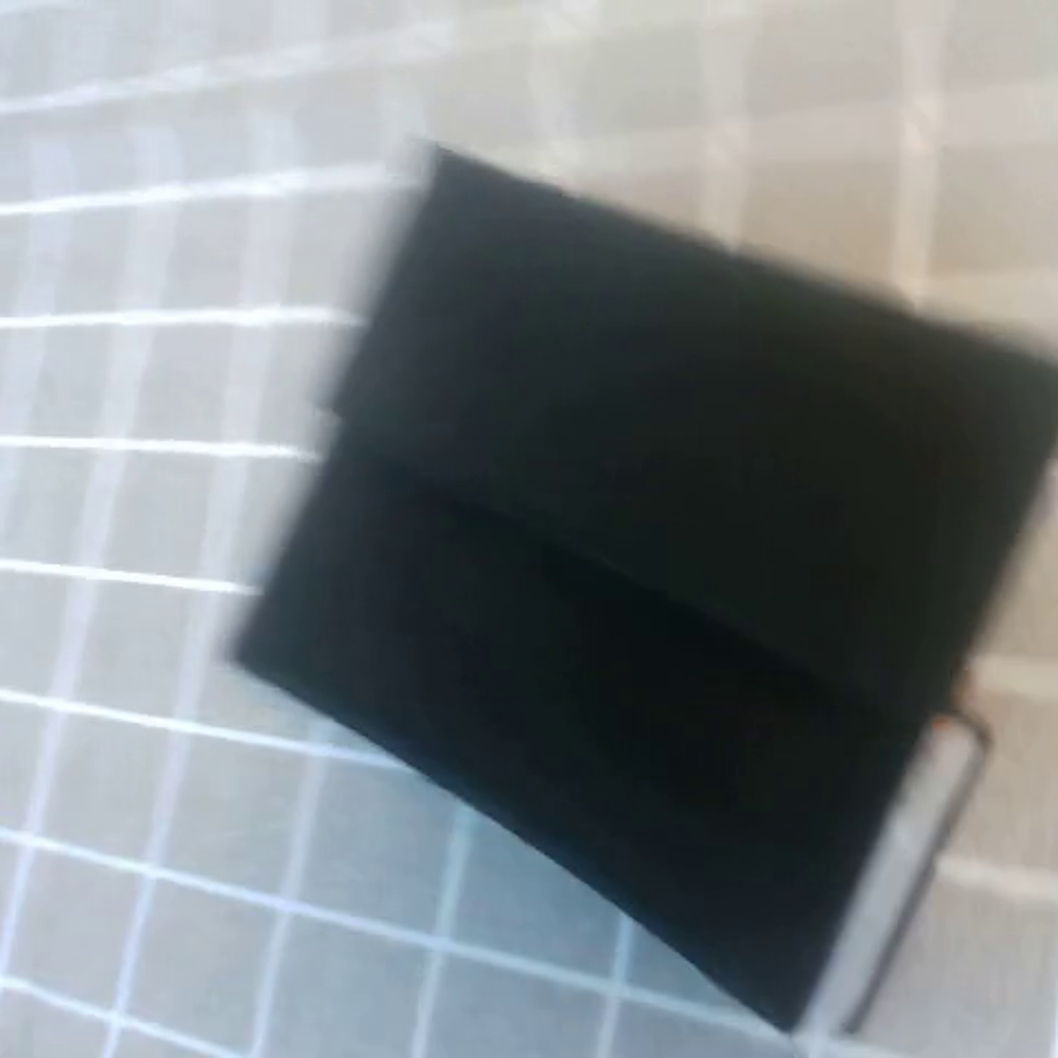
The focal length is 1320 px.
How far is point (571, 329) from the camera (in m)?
0.292
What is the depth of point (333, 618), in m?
0.312
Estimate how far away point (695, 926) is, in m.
0.258
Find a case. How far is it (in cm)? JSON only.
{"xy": [662, 574], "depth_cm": 27.2}
